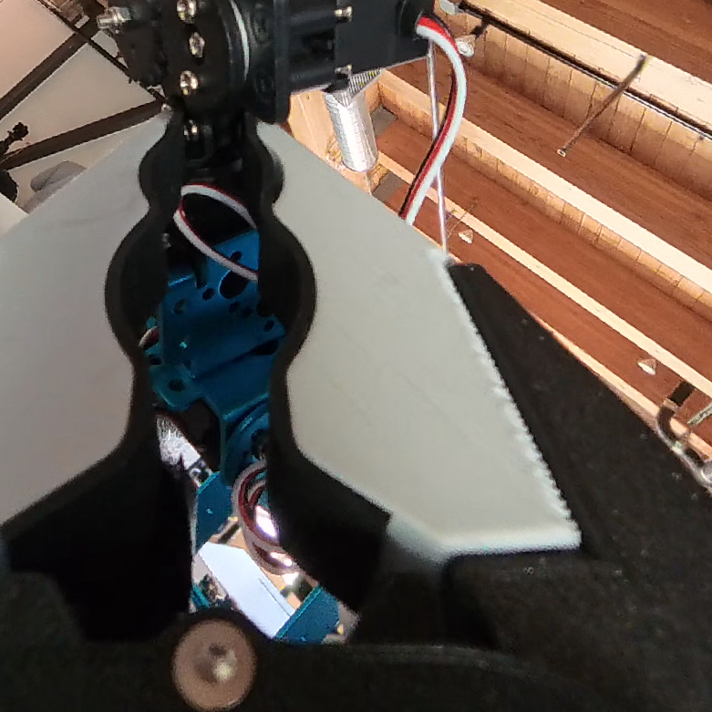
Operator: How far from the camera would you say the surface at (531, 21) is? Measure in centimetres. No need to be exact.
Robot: Somewhere near 308 cm.
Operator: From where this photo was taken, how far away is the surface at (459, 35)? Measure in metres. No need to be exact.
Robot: Estimated at 3.91 m.
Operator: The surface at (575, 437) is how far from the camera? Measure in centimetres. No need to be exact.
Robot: Approximately 8 cm.
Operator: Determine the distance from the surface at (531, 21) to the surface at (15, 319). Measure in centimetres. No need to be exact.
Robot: They're about 341 cm apart.
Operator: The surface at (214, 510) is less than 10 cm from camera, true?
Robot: no
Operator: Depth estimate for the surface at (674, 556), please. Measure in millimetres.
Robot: That's 74 mm.
